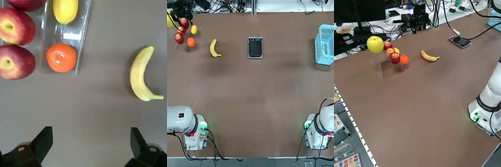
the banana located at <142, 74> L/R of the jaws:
right
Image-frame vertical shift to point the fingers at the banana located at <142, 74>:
up
